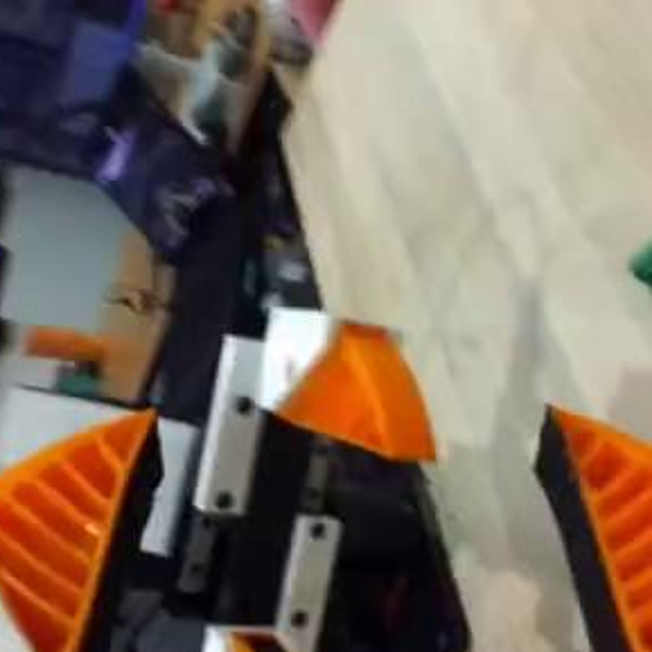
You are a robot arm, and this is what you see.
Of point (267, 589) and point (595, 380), point (267, 589) is higher.
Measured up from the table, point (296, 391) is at 17.8 centimeters.
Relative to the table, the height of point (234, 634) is 17.8 centimeters.
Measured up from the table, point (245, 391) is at 18.4 centimeters.
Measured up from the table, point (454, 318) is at 0.0 centimeters.
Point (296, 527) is 15.9 centimeters above the table.
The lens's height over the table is 29.4 centimeters.
